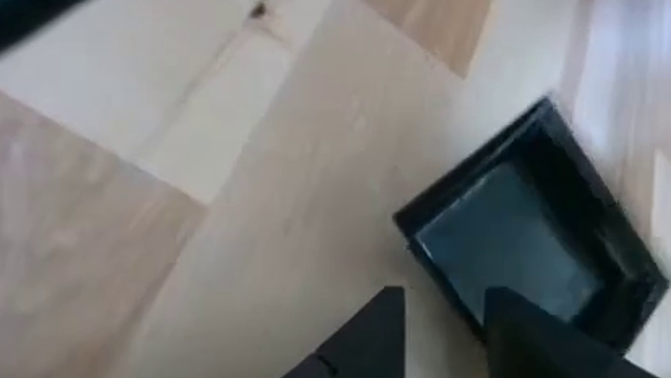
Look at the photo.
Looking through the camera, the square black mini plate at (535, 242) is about 12.8cm away.
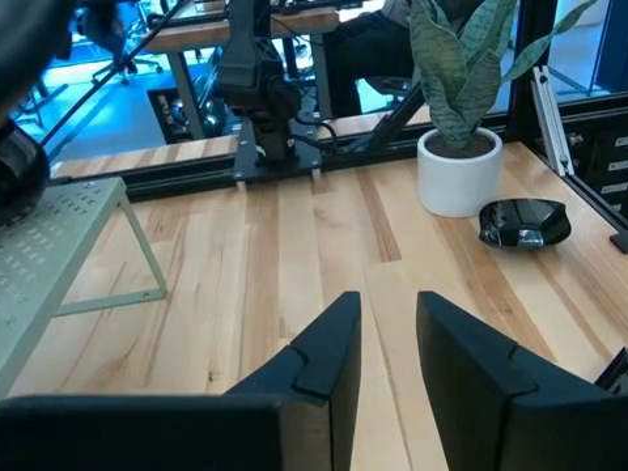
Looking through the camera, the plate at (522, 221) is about 41.0cm away.
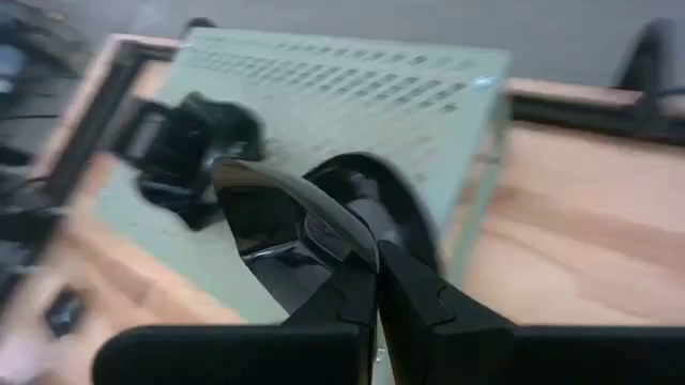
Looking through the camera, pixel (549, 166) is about 30.2cm away.
